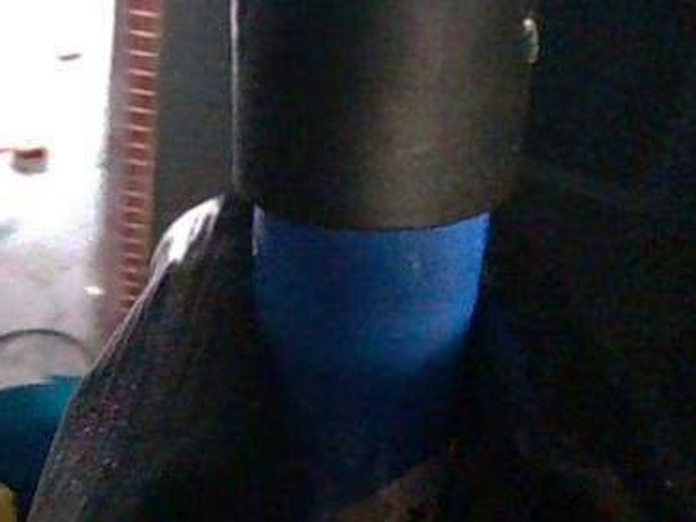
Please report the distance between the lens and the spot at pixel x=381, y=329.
The depth is 6.3 centimetres.
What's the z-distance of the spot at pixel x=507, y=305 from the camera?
Somewhere near 6.9 centimetres.
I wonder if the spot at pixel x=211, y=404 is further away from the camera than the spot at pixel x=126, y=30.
No
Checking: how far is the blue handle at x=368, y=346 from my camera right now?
Depth: 6.4 centimetres.
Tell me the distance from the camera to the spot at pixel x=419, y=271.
The spot at pixel x=419, y=271 sits about 6.1 centimetres away.
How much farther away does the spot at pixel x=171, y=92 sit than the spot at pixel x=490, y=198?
The gap is 62.2 centimetres.
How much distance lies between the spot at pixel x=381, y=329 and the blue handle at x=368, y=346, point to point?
Approximately 0.2 centimetres.
